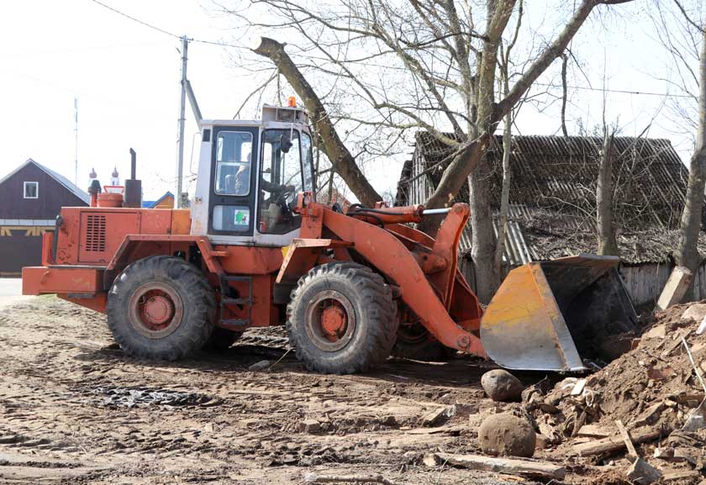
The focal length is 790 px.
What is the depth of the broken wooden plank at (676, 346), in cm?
682.0
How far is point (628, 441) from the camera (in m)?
5.527
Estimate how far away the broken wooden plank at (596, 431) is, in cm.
587.1
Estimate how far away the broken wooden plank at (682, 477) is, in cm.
489.1
